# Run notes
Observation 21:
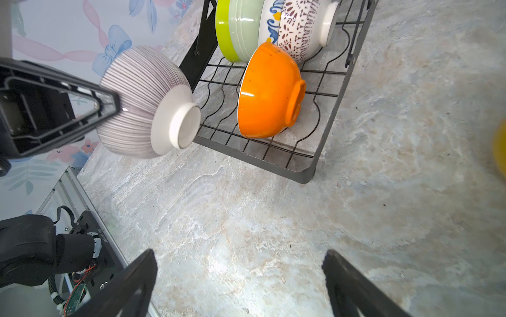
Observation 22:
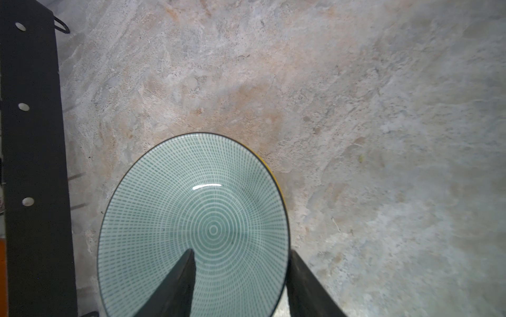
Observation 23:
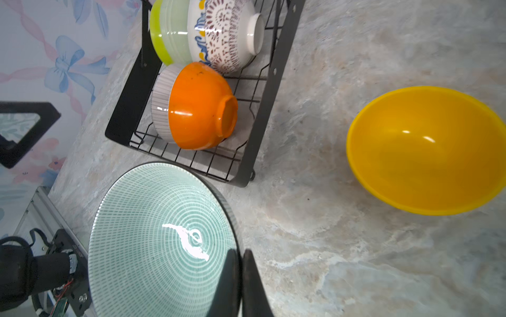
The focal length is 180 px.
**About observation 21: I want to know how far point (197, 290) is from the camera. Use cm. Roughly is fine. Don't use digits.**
Twenty-six centimetres.

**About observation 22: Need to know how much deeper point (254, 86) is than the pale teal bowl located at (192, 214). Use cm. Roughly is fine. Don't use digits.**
Five centimetres.

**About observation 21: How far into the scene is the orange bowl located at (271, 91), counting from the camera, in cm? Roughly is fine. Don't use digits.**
Twenty-one centimetres.

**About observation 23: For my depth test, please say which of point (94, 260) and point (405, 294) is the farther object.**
Point (405, 294).

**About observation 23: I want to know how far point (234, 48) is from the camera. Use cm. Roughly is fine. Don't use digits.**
Twenty-six centimetres.

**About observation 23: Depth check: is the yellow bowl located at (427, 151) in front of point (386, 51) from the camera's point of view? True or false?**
True.

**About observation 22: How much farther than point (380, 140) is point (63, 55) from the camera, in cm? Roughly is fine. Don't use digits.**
Twelve centimetres.

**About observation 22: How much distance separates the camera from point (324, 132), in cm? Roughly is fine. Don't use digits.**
Sixteen centimetres.

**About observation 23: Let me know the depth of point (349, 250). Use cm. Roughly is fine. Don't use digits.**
Twenty-one centimetres.

